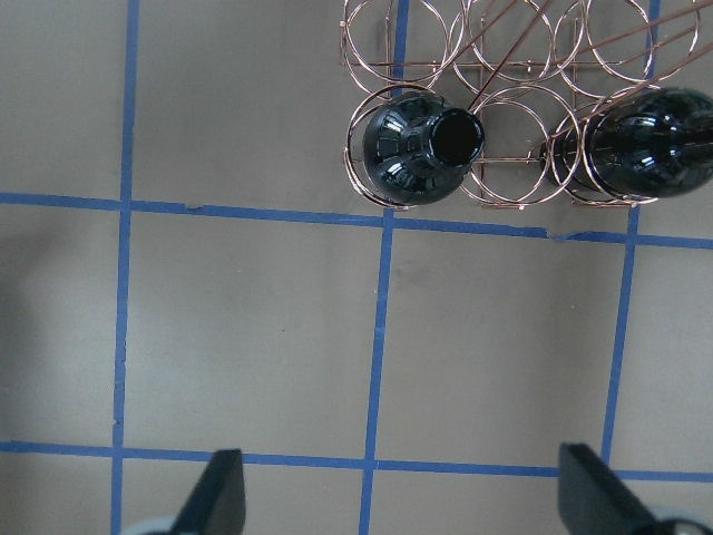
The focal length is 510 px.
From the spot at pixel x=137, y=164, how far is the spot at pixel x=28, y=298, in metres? About 0.163 m.
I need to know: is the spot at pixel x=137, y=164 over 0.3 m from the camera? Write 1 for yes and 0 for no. 1
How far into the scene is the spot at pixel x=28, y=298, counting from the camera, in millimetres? Roughly 481 mm.
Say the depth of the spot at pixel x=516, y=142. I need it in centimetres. Approximately 48.5 cm.
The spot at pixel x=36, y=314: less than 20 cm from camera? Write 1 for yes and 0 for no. 0
